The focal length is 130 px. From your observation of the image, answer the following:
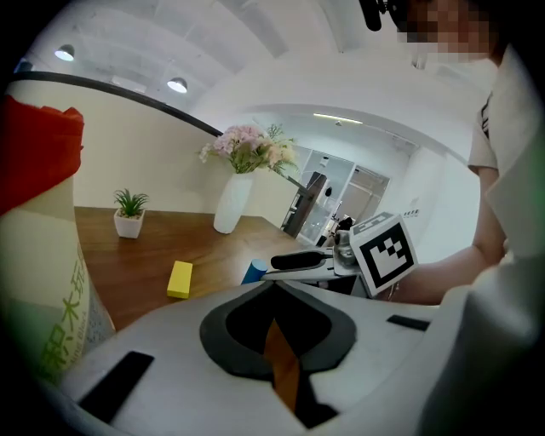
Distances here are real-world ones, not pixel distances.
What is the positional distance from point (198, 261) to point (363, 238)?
26.7cm

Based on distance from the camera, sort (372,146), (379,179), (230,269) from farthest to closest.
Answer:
(379,179) > (372,146) > (230,269)

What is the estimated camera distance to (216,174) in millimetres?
385

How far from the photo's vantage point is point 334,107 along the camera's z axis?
1224 mm

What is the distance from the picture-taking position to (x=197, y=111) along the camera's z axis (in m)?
3.009

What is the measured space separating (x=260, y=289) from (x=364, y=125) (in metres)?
3.677

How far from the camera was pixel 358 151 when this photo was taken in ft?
8.143

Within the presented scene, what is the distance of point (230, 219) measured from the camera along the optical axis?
1.145ft

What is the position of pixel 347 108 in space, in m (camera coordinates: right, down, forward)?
(0.883, -1.302, 1.128)

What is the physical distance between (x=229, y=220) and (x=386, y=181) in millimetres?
3633

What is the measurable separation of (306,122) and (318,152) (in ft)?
2.923

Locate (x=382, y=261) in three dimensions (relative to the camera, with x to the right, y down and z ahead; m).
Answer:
(0.109, 0.043, 0.101)

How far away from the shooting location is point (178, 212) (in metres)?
0.338

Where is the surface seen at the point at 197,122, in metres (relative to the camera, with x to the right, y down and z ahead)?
(-0.210, -0.268, 0.281)

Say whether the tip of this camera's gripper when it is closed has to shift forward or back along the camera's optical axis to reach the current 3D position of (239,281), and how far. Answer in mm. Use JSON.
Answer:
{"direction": "forward", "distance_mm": 118}

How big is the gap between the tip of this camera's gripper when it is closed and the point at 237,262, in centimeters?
19.4

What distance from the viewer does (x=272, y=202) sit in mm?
721

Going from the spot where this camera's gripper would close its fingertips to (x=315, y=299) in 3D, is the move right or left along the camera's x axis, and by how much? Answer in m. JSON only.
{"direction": "right", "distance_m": 0.019}

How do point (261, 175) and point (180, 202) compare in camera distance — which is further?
point (261, 175)

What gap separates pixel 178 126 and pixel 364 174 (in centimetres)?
389.6

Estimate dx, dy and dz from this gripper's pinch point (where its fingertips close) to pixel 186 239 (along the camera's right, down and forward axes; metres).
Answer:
(-0.204, -0.003, 0.147)

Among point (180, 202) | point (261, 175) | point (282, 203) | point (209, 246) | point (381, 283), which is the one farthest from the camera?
point (282, 203)

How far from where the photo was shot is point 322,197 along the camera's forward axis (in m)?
3.125

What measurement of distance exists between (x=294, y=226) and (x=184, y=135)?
4.322 ft

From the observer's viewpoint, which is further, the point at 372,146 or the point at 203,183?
the point at 372,146

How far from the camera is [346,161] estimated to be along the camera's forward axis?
2.782m

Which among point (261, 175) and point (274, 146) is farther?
point (261, 175)
